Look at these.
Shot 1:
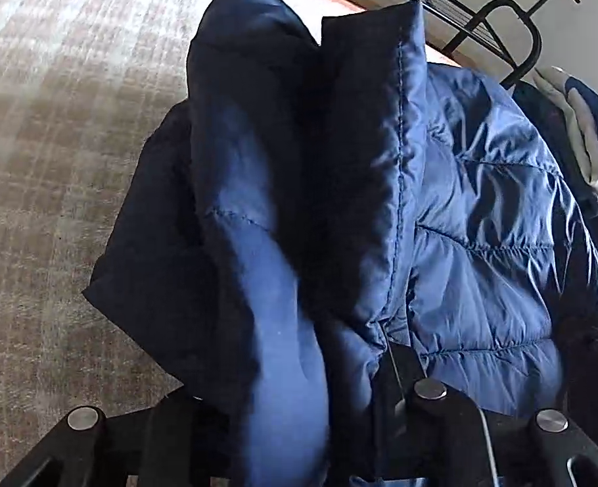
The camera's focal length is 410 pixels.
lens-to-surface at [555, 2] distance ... 1.052 m
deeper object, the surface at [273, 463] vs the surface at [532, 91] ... the surface at [532, 91]
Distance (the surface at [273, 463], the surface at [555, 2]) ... 1.632 m
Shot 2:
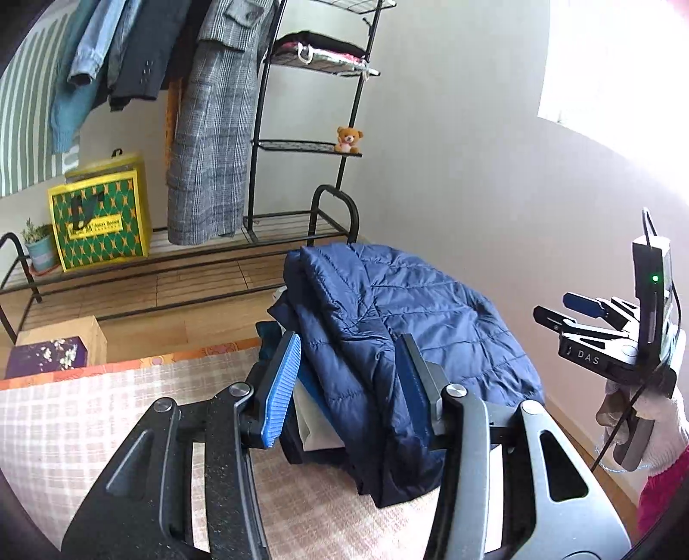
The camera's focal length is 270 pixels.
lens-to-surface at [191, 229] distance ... 0.537 m
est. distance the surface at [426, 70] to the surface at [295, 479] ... 1.249 m
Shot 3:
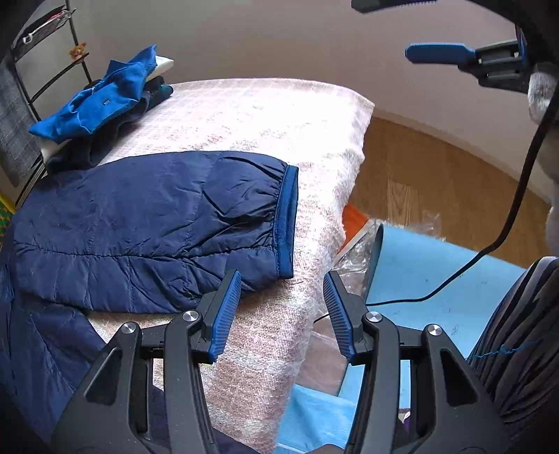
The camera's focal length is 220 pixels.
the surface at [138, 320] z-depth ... 0.155 m
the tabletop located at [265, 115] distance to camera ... 0.323 m
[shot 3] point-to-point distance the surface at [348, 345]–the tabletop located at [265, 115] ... 0.343 m
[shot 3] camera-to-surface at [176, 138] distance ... 0.310 m
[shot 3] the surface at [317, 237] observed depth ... 0.205 m
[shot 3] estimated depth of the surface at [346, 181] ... 0.255 m
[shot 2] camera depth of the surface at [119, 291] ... 0.785 m
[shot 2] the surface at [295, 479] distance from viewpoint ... 0.240 m
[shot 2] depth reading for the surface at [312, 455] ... 0.248 m
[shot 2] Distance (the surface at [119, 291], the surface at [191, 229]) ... 0.631 m
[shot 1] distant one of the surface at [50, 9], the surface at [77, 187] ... the surface at [50, 9]
